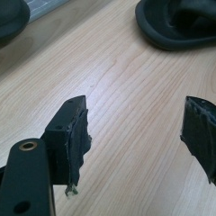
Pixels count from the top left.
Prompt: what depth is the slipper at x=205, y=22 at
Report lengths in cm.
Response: Approximately 30.2 cm

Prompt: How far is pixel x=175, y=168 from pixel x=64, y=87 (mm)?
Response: Approximately 145 mm

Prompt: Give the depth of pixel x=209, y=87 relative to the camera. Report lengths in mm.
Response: Approximately 263 mm

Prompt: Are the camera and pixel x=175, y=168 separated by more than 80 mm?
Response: Yes

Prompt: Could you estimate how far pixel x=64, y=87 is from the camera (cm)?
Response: Approximately 21.4 cm

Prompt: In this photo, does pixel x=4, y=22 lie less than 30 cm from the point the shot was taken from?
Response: Yes

